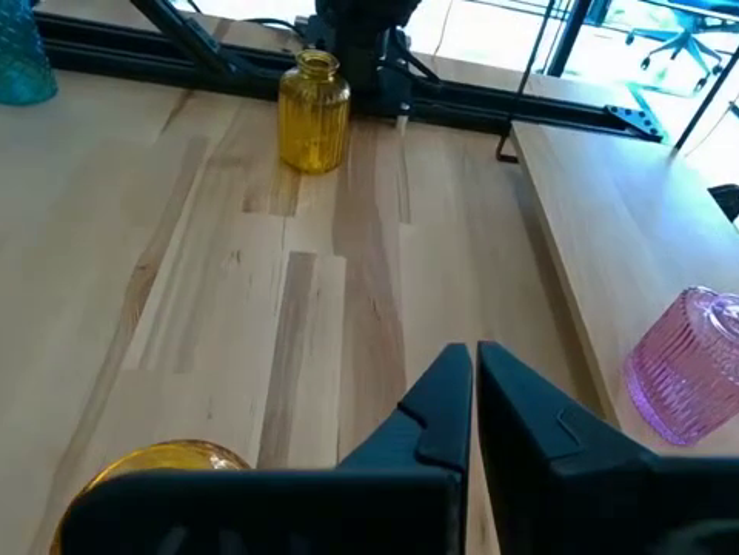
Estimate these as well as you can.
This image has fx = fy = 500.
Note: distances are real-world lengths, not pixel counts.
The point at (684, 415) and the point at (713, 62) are 3773 mm apart.
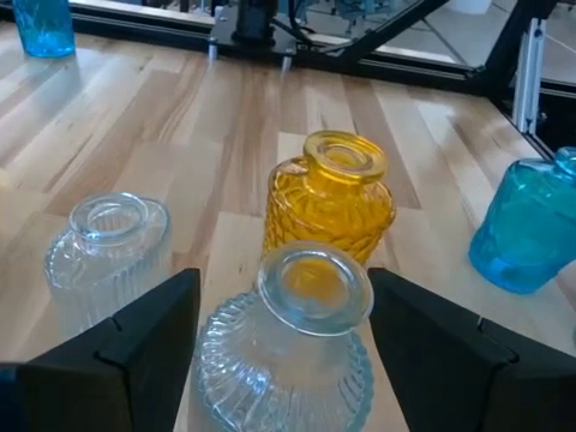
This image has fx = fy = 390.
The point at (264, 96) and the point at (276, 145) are 116 mm apart.
